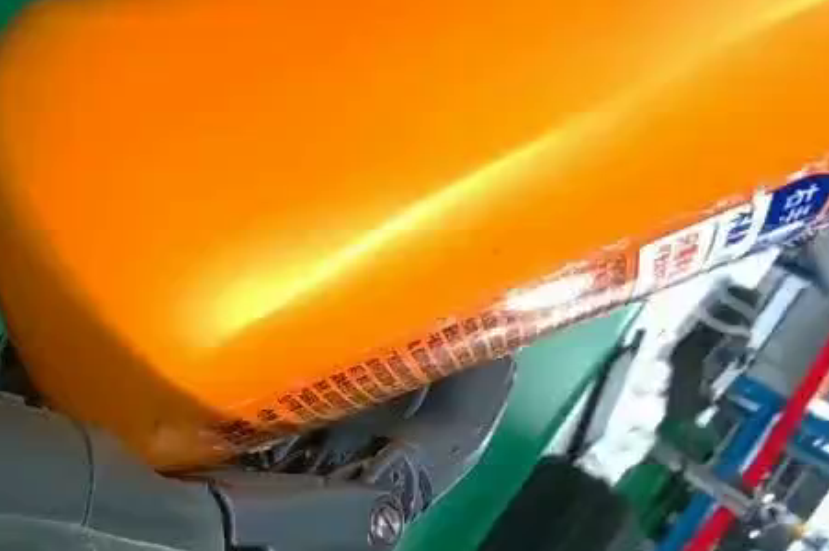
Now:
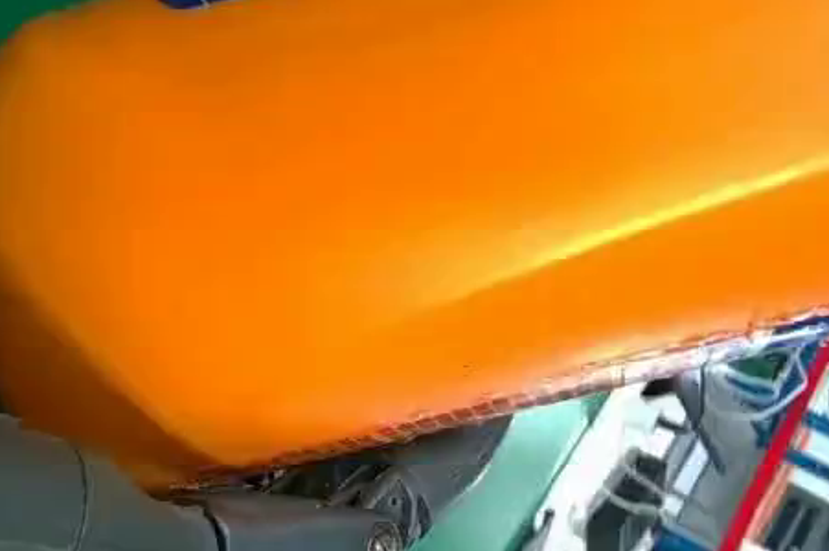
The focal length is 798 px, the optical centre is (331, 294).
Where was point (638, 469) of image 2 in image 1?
[732, 296]
